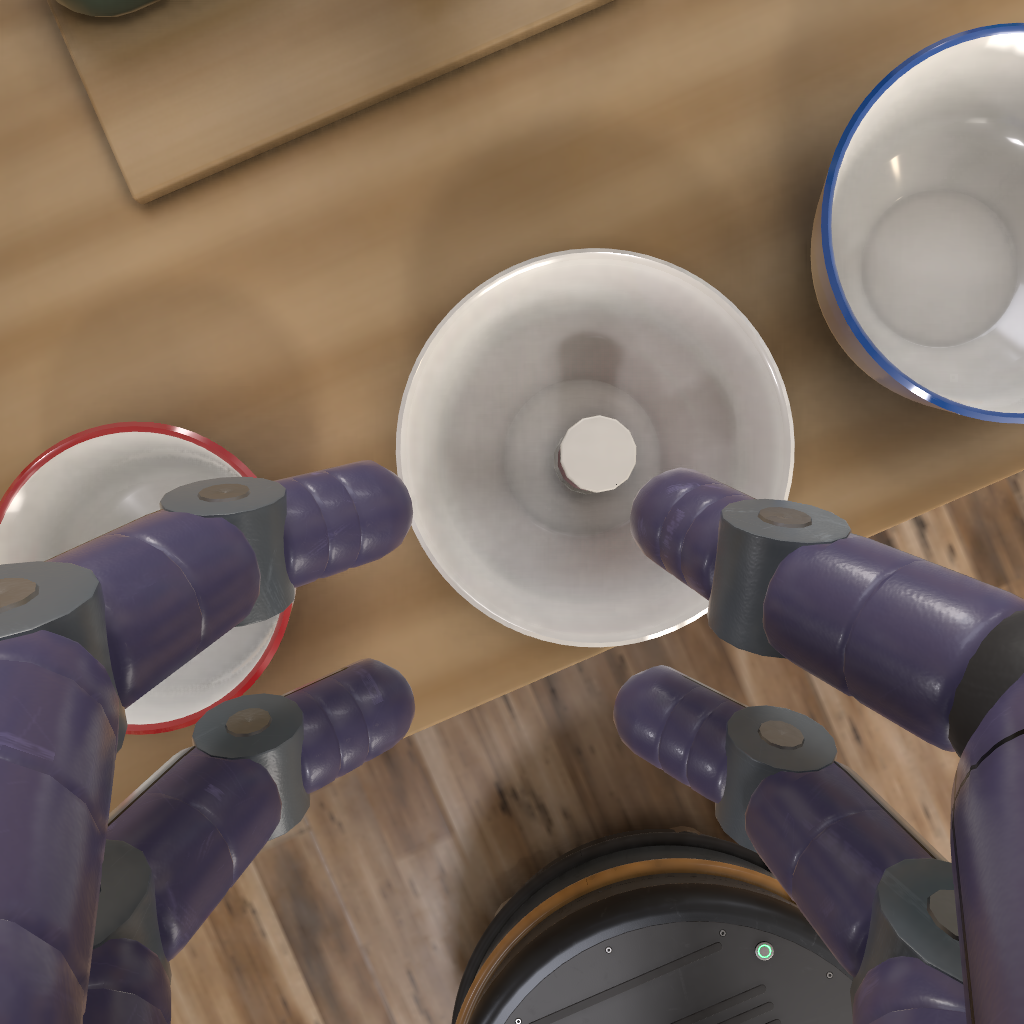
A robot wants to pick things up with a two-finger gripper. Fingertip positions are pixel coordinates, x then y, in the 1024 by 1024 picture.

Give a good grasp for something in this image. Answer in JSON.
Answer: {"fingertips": [[560, 405], [618, 511]]}

